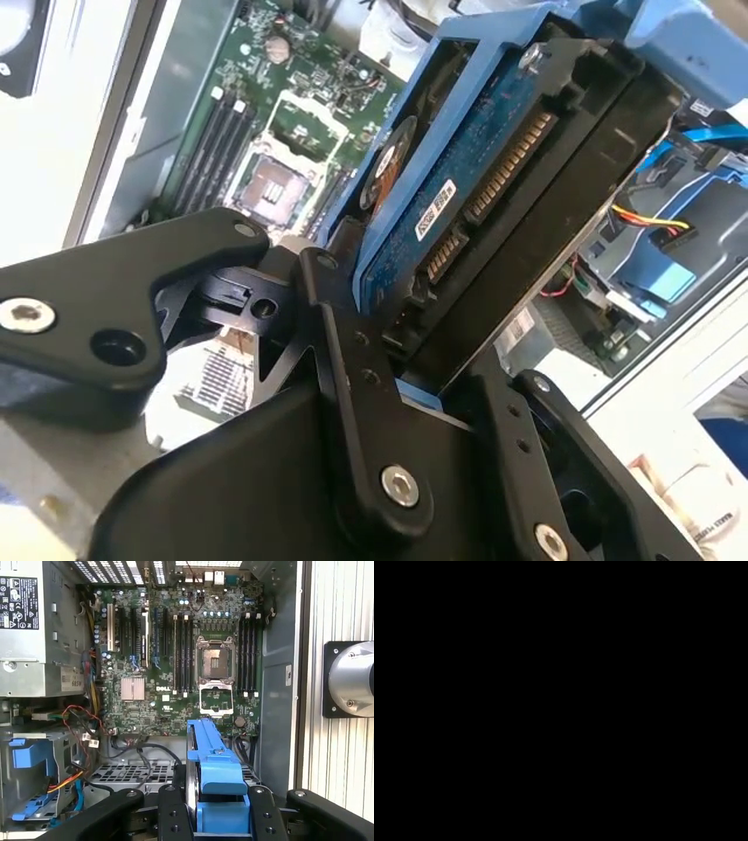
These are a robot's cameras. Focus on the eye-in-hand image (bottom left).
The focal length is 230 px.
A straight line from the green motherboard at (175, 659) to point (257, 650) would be sixteen centimetres long.
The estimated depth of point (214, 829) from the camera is ten centimetres.
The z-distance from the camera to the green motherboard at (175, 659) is forty-five centimetres.
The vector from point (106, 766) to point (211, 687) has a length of twenty-six centimetres.
